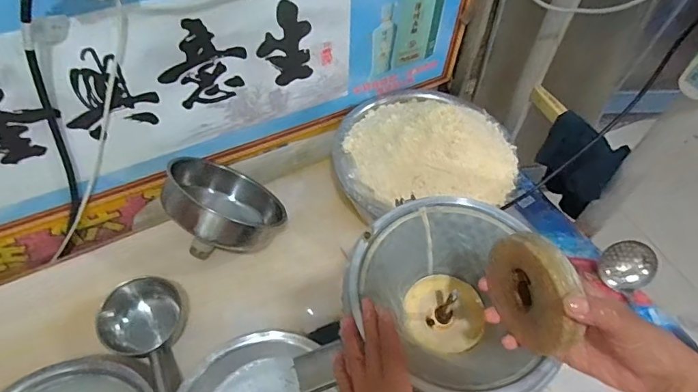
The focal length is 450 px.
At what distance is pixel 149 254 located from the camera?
3.255 feet

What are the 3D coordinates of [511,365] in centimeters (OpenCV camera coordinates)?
(16.0, 16.8, 44.3)

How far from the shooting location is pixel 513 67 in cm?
120.8

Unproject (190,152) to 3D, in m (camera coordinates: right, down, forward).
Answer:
(-0.351, -0.096, 0.995)

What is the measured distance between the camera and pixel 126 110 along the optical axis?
841mm

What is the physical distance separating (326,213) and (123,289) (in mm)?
461

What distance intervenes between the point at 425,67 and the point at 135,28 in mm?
664

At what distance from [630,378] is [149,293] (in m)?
0.78

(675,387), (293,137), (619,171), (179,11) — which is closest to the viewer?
(675,387)

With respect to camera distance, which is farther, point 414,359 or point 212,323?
point 212,323

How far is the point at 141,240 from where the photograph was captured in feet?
3.26

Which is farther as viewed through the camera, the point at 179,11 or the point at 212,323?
the point at 212,323

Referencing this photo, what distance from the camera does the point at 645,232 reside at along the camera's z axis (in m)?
1.66

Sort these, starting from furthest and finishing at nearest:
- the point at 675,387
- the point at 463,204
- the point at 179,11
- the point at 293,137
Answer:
1. the point at 293,137
2. the point at 179,11
3. the point at 463,204
4. the point at 675,387

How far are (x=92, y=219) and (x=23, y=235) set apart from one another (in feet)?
0.44

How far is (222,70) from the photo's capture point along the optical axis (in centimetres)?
87.3

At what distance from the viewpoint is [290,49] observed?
0.90m

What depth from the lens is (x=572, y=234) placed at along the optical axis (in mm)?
1014

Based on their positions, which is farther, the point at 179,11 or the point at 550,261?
the point at 179,11

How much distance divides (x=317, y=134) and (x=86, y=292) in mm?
614

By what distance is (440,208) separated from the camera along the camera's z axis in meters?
0.55

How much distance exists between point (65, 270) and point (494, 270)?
2.888ft

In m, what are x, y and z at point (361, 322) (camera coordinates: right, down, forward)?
(0.013, 0.129, 0.458)
